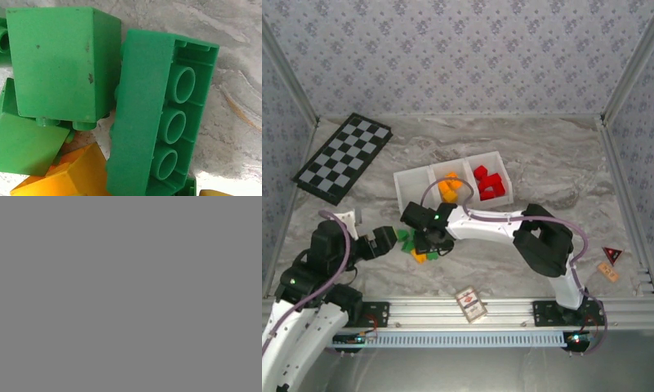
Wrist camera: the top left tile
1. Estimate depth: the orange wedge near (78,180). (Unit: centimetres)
From the lens, the orange wedge near (78,180) is about 9 cm away.
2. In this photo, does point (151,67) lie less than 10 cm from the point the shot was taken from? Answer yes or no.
yes
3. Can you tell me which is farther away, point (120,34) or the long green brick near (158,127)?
Comparing the long green brick near (158,127) and point (120,34), the more distant object is point (120,34).
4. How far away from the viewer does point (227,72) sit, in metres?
The z-distance from the camera to point (227,72) is 0.10 m.
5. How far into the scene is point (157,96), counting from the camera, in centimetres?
The z-distance from the camera to point (157,96) is 7 cm.
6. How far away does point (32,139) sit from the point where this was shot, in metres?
Point (32,139) is at a depth of 0.10 m.
